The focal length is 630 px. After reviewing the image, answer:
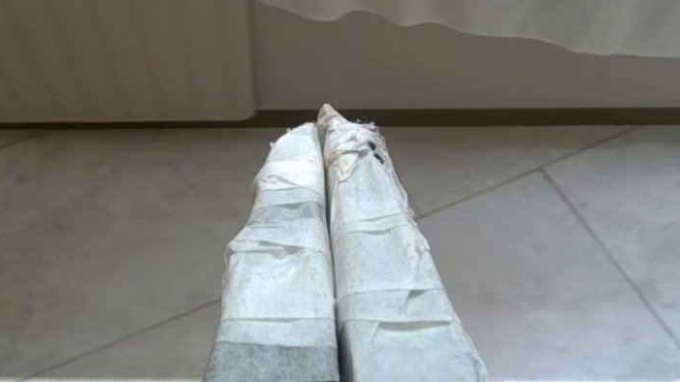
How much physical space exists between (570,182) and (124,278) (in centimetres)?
57.2

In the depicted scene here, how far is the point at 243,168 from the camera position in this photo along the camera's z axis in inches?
32.07

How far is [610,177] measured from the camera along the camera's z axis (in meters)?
0.84

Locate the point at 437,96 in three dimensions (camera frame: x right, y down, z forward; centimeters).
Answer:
(12.1, -12.0, 80.2)

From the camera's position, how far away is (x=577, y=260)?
0.77m

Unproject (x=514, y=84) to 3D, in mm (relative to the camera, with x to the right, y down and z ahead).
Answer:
(212, -131, 788)

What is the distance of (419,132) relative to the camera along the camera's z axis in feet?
2.81

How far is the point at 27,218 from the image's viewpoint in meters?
0.75

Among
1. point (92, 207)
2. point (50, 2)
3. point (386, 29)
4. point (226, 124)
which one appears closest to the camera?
point (50, 2)

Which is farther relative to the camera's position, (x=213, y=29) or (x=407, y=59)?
(x=407, y=59)

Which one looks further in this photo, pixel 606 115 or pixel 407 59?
pixel 606 115

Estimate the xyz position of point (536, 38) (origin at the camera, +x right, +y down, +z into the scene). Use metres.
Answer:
(0.210, -0.165, 0.690)

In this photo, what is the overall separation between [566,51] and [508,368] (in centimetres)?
36.2

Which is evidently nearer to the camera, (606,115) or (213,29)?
(213,29)

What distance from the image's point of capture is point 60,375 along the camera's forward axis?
2.143 feet

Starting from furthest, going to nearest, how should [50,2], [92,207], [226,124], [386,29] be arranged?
[226,124] → [92,207] → [386,29] → [50,2]

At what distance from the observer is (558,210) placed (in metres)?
0.81

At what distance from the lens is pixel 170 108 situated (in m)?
0.76

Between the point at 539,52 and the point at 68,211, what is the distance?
0.60 metres

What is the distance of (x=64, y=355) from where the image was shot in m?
0.67

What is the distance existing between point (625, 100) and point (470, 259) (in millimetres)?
293

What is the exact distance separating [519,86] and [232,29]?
0.36m

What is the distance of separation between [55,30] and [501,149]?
57.4 cm
